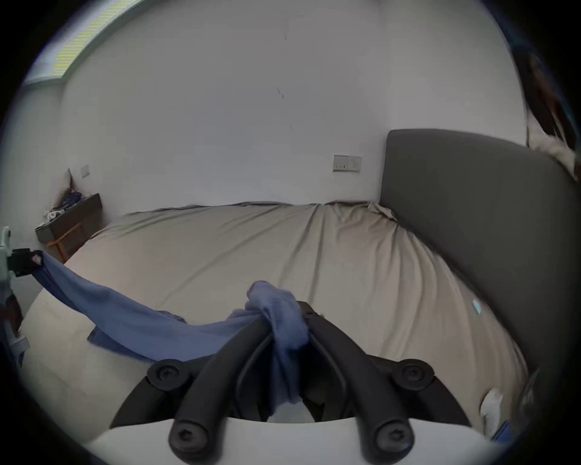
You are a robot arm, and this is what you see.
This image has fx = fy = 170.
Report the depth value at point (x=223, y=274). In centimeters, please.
It's about 47.9 cm away.
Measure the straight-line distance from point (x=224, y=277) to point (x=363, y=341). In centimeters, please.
Close to 39.9 cm.
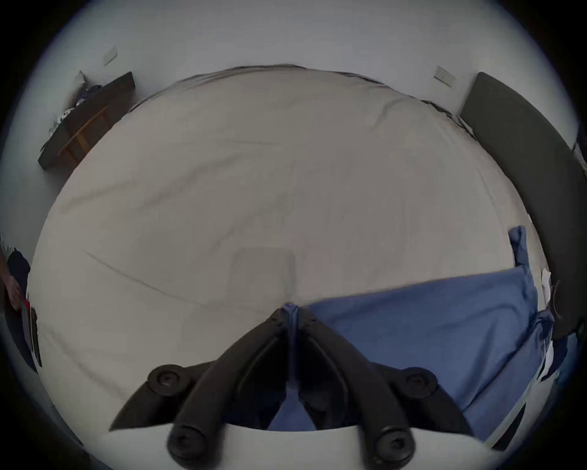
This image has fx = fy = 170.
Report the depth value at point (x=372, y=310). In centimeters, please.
It's about 12.7 cm away.
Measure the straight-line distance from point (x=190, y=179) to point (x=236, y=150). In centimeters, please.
Close to 7.5 cm.
